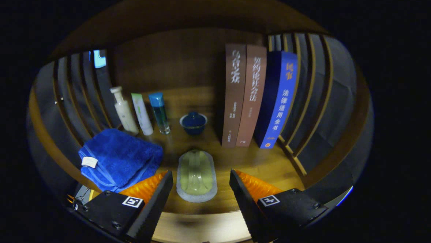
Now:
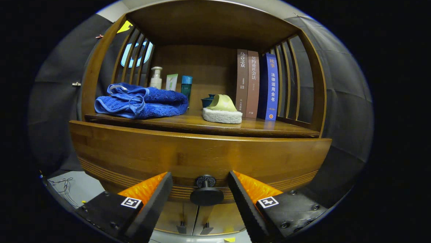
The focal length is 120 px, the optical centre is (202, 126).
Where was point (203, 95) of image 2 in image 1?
[184, 104]
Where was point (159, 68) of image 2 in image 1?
[119, 90]
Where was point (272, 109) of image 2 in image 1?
[272, 137]
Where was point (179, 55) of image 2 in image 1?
[142, 52]
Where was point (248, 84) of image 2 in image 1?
[243, 109]
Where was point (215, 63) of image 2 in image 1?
[195, 55]
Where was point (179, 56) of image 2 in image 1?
[142, 54]
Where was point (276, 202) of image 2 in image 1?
on the gripper
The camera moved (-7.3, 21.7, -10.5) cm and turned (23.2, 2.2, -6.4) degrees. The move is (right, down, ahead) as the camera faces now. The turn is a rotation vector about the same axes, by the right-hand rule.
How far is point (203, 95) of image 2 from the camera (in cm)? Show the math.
Same point in image 1: (184, 104)
Lens distortion: too large to triangulate
Depth by eye ≈ 50.1 cm
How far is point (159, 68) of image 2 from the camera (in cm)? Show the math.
Same point in image 1: (119, 90)
Lens distortion: too large to triangulate
Depth by eye ≈ 37.6 cm
